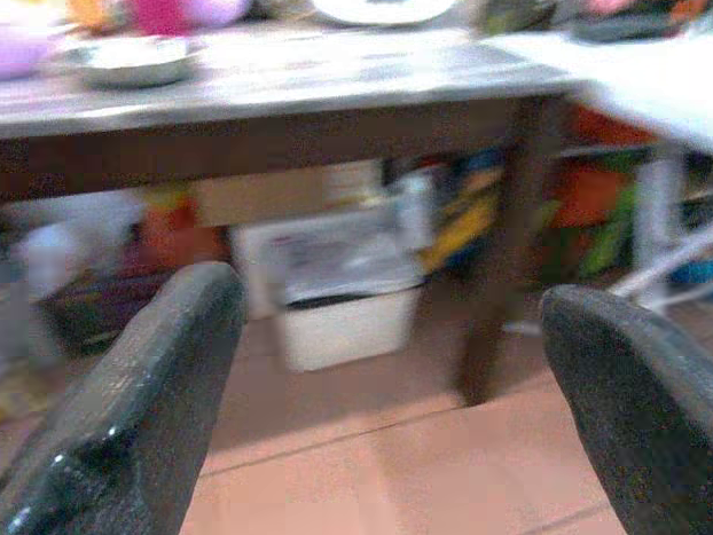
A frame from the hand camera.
Taking depth into account, the spot at pixel (142, 50) and the spot at pixel (563, 514) are 979 mm apart.
Along the camera's viewing axis, the spot at pixel (667, 416) is 64 mm out.
The image puts the spot at pixel (501, 230) at a depth of 807 mm.
The Euclidean distance from the spot at pixel (438, 435) to the spot at pixel (455, 85) measures 695 mm.
The range from the camera to the spot at pixel (455, 85) is 524 mm.
The distance between the lens and the spot at pixel (438, 435) is 947 mm.
